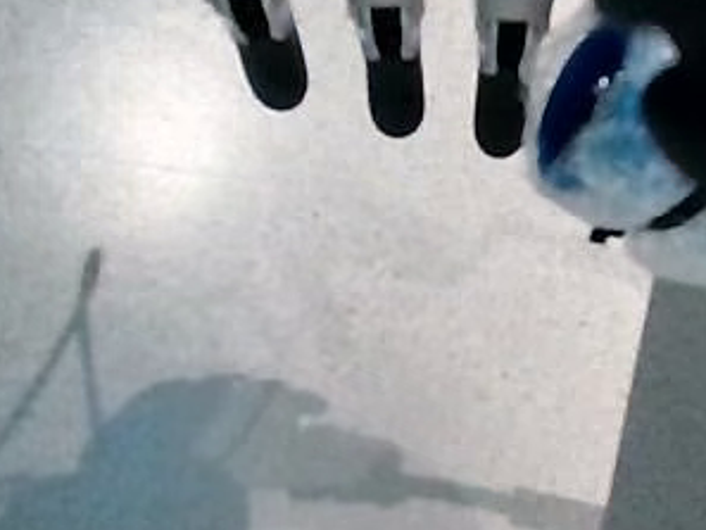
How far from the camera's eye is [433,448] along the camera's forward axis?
38.9 cm

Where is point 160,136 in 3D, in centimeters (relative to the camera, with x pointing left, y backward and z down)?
(9.3, -40.6, -6.2)

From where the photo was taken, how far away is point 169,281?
388mm

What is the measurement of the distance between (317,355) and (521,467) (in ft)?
0.42

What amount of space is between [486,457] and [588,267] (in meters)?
0.13

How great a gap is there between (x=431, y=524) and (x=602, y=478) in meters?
0.10

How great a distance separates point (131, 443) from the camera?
367 millimetres

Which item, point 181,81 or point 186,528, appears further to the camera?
point 181,81

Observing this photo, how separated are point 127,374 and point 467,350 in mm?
170

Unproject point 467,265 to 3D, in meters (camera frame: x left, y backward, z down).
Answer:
(-0.063, -0.413, 0.000)

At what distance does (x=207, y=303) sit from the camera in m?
0.39

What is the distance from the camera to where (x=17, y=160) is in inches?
15.49

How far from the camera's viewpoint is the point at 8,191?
1.276 ft

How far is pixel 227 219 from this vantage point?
1.311 ft

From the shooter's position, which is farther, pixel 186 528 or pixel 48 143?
pixel 48 143

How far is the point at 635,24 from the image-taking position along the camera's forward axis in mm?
67

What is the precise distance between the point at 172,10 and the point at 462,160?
0.16 meters

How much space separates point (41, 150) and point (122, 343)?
9.9 centimetres

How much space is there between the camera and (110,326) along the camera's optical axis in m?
0.38

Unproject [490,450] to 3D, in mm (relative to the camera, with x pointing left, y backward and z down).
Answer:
(-74, -393, 101)

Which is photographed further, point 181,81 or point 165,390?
point 181,81
